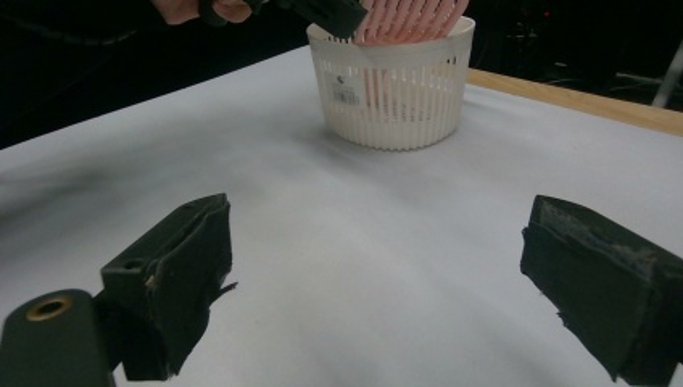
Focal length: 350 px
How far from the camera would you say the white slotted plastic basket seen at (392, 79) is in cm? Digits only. 28.9
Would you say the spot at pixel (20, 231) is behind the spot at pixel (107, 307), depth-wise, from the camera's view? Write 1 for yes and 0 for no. 1
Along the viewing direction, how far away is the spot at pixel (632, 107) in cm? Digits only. 39.5
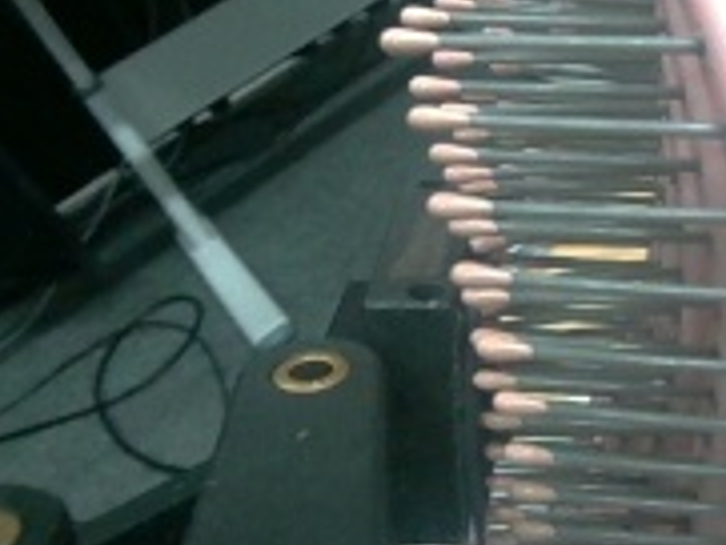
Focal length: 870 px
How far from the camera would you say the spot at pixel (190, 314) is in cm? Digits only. 165.1
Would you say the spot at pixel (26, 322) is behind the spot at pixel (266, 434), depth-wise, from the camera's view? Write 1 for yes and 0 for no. 1
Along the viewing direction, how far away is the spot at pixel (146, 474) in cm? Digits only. 141.3
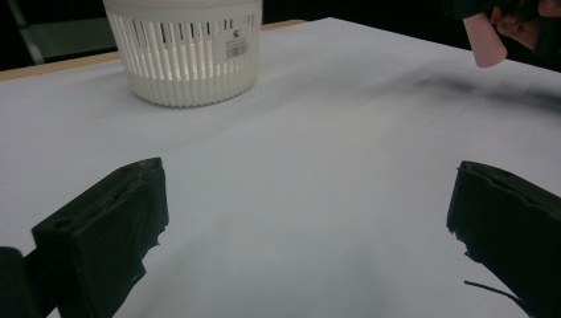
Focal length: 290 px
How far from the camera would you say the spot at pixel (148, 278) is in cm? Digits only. 15.0
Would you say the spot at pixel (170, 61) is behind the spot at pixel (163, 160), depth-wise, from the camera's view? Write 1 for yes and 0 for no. 1
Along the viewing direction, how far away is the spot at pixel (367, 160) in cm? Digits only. 24.5
